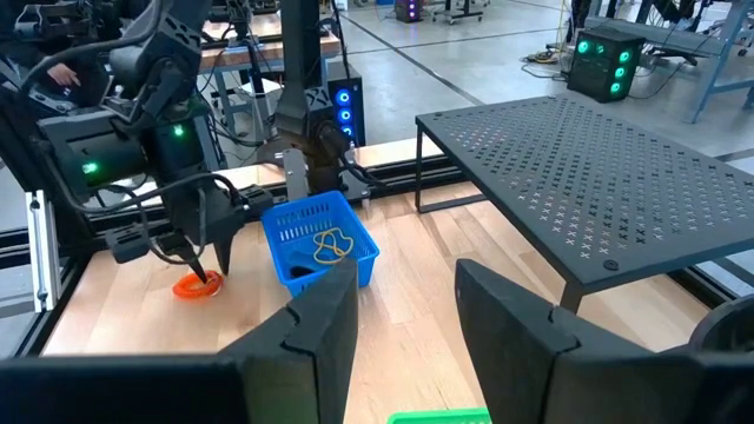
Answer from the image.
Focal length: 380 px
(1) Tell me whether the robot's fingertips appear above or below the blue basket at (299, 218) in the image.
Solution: below
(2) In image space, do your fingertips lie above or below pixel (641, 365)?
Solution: above
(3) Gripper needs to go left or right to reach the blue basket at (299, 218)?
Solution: left
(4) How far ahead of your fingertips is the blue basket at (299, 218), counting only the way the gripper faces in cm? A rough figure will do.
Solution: 40
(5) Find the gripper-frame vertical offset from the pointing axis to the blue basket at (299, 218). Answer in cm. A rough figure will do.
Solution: down 14
